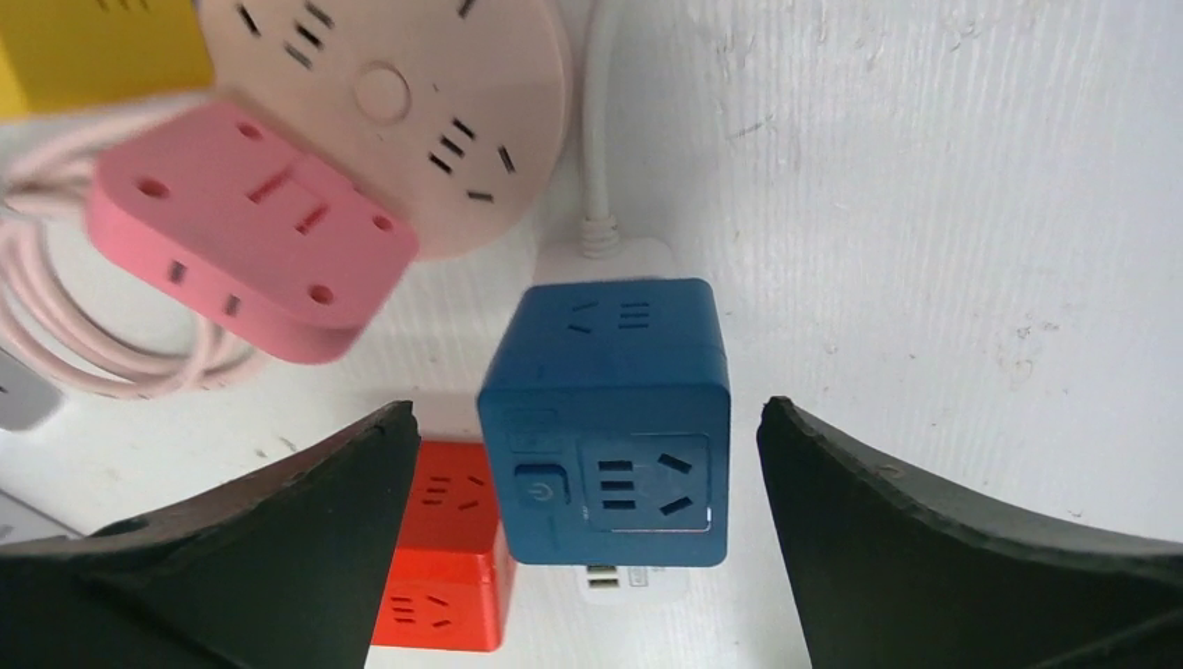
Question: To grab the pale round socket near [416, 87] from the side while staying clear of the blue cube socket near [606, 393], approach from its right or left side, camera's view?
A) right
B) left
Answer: B

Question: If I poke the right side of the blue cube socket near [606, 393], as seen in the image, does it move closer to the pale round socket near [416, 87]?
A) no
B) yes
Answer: B

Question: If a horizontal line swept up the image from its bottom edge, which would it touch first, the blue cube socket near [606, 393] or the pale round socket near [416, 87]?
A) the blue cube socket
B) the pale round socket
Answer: A

